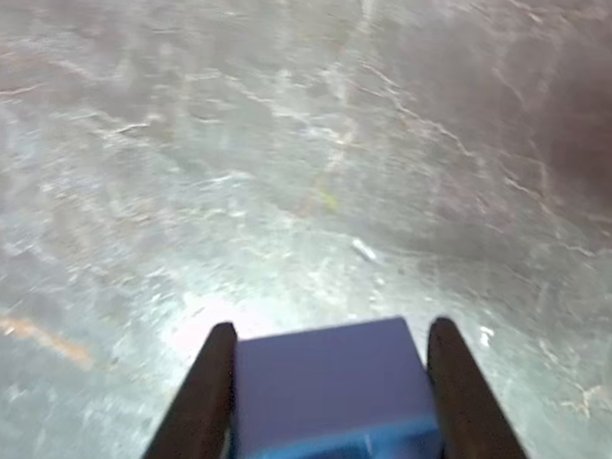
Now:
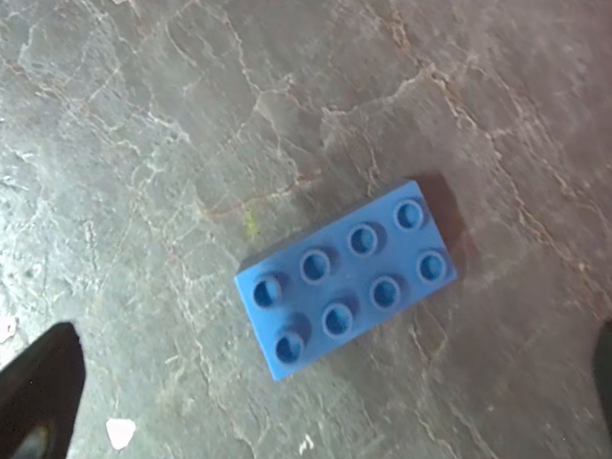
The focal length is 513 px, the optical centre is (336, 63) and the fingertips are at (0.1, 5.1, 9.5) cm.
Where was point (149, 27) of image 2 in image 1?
[175, 122]
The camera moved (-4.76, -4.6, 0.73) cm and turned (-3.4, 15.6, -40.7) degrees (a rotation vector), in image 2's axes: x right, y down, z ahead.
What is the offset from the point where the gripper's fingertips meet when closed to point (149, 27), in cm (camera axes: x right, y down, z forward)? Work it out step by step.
Match in image 1: (175, 122)
Lens distortion: small
With the camera's turn undone = (175, 122) rotated by (3.4, -15.6, 40.7) degrees = (26, -88)
Shift in x = 26 - 149 = -123 px
Pixels from centre = 26 - 336 = -310 px
Depth = (focal length * move right - pixels from centre * move ahead) / shift = (513 * (-4.76) - (-310) * 0.73) / (-123) = (-2441.88 - (-226.3)) / (-123) = -2215.58 / (-123) = 18.0 cm
Right of the camera = (x - centre x) * depth / focal length = (149 - 336) * 18.0 / 513 = -6.6 cm
Down from the camera = (y - centre y) * depth / focal length = (27 - 63) * 18.0 / 513 = -1.3 cm
From the fingertips = (right, down, depth) - fingertips = (-6.6, -1.3, 18.0) - (0.1, 5.1, 9.5) = (-6.7, -6.4, 8.5) cm
Would the fingertips close on that exact spot? no
